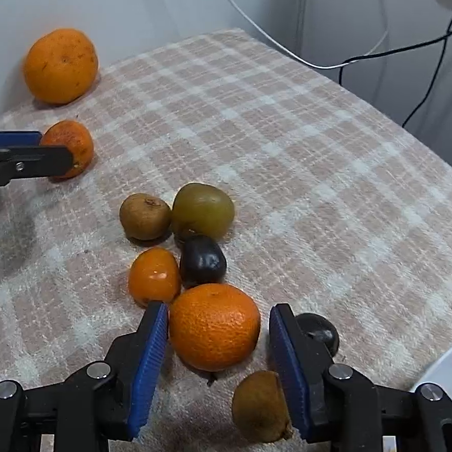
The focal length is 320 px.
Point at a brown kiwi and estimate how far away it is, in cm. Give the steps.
Position in the image: (145, 215)
Edge pixels: (119, 218), (170, 218)
Size in pixels = 170 - 119 = 51 px
Actual size ~ 2.7 cm
Distance from the camera = focal length * actual size / size in pixels = 320 * 2.7 / 51 = 16.9 cm
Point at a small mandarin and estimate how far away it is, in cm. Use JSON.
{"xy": [154, 277], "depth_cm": 13.8}
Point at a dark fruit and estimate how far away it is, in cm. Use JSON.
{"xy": [202, 260], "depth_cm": 14.0}
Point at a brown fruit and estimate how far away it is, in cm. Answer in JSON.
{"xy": [260, 406], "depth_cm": 10.1}
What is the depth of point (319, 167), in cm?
19.6
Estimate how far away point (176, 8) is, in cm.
29.6
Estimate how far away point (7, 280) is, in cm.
15.3
